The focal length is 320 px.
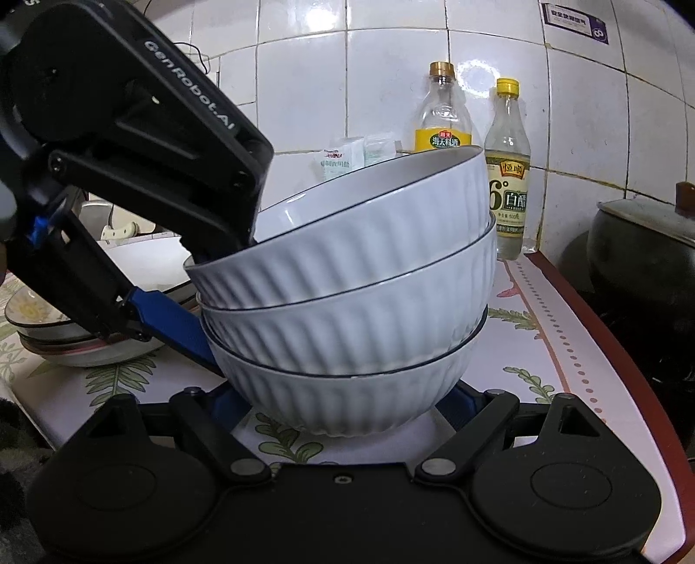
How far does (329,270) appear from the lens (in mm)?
68

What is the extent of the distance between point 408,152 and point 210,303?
0.426 m

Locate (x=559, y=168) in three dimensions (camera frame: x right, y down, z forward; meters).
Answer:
(0.321, -0.195, 0.369)

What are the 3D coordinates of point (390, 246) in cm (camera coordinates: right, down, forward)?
(1.0, -1.1, 6.7)

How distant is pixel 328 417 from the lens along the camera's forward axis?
0.089 meters

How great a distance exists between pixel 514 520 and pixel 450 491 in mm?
15

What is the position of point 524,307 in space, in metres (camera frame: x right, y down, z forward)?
(0.168, 0.007, 0.266)

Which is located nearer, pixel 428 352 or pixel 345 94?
pixel 428 352

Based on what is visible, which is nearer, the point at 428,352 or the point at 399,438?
the point at 428,352

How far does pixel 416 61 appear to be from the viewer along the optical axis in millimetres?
363

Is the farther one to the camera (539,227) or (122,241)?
(122,241)

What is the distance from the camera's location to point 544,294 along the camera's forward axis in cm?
29.3

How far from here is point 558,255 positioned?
42.1 centimetres

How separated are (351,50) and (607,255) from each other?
0.438 metres

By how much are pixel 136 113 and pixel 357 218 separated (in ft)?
0.210

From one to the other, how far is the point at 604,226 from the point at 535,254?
158 mm

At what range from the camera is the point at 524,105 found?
0.346 meters

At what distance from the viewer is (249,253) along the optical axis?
6.8 centimetres

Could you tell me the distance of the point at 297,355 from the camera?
0.079 meters

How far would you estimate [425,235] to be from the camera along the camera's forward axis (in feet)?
0.225

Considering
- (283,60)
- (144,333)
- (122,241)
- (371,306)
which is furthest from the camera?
(122,241)

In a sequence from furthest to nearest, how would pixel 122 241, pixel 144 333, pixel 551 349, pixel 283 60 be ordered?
pixel 122 241, pixel 283 60, pixel 551 349, pixel 144 333

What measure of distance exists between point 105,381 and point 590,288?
619 mm
